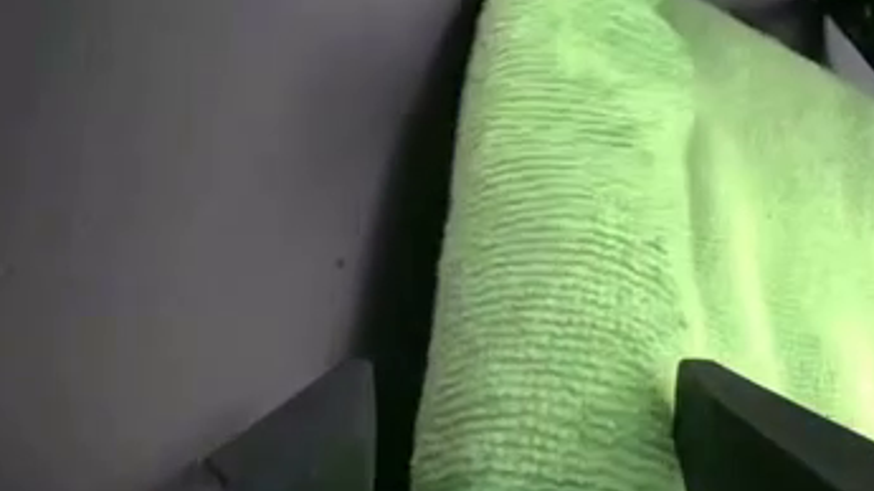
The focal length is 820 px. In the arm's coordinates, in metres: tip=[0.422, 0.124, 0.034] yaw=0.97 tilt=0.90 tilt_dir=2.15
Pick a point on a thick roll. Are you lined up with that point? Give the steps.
Thick roll: at (545, 297)
Going straight down, the gripper lands at: (498, 399)
Gap right in the picture ~ 0.007 m
Gap up in the picture ~ 0.016 m
Picture right, in the arm's axes = (cos(yaw), sin(yaw)) = (cos(0.97), sin(0.97)) = (0.565, 0.825)
Picture up, in the arm's axes = (-sin(yaw), cos(yaw)) = (-0.825, 0.565)
Move = gap right * picture right + gap up * picture up = 0.007 * (0.565, 0.825) + 0.016 * (-0.825, 0.565) = (-0.009, 0.015) m
Goal = tip + move = (0.422, 0.124) + (-0.009, 0.015) = (0.413, 0.139) m
Length of the move = sqrt((-0.009)**2 + 0.015**2) = 0.017 m
Lined up (within 0.02 m)? 0.017 < 0.02, so yes
